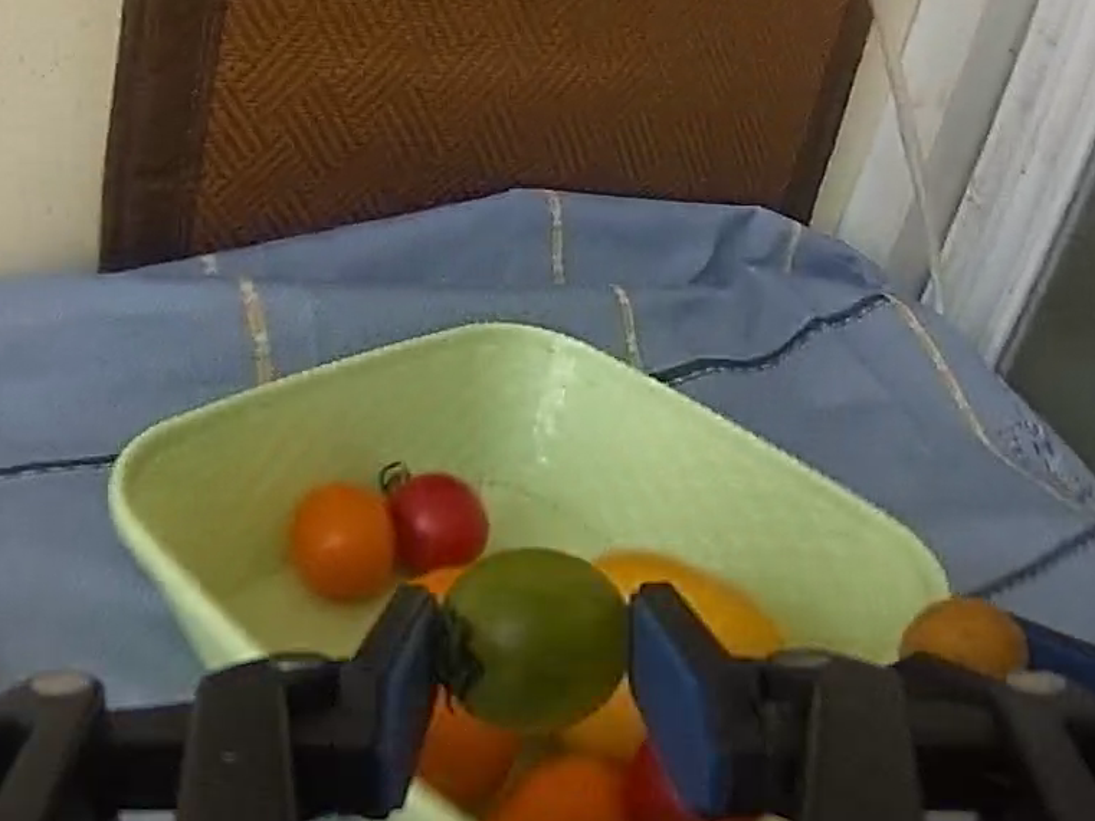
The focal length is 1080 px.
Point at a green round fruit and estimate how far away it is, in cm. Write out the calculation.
Location: (534, 641)
Edge pixels: (534, 548), (534, 731)
Span in pixels = 731 - 548 = 183 px
Actual span ~ 2.7 cm
Depth = focal length * actual span / span in pixels = 1080 * 2.7 / 183 = 15.9 cm
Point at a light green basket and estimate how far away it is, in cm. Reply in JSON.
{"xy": [582, 453], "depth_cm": 34.4}
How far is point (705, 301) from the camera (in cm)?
48.6
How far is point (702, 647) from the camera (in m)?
0.127
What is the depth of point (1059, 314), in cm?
54.9
